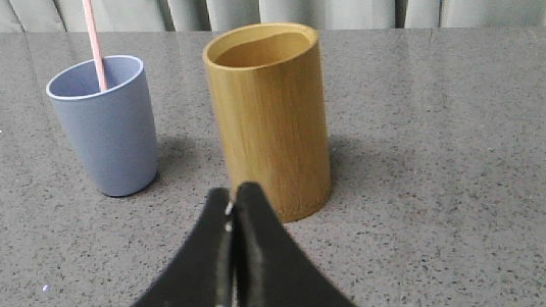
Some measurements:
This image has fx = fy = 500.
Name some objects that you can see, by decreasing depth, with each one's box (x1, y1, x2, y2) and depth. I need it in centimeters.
- blue cup: [46, 55, 157, 197]; 39.0 cm
- brown cup: [203, 23, 332, 222]; 31.6 cm

